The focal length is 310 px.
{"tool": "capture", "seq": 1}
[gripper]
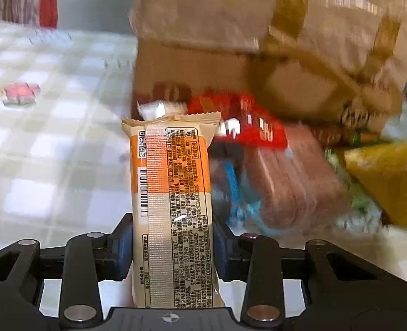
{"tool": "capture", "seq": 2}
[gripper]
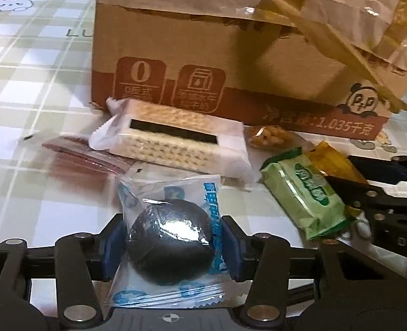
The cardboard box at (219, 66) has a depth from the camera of 8.4 inches.
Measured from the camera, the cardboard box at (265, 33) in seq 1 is 9.4 inches away.
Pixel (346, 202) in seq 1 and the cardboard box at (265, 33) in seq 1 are 6.0 inches apart.
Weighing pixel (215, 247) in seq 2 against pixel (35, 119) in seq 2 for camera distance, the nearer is pixel (215, 247) in seq 2.
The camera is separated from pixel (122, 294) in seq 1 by 6.6 inches.
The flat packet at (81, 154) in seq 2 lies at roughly 7.5 inches from the camera.
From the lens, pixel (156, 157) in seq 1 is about 5.4 inches away.
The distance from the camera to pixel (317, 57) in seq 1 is 10.1 inches.
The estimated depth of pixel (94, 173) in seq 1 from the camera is 9.4 inches.
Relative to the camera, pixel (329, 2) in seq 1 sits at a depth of 8.8 inches.
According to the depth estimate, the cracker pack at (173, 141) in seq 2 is 7.7 inches from the camera.
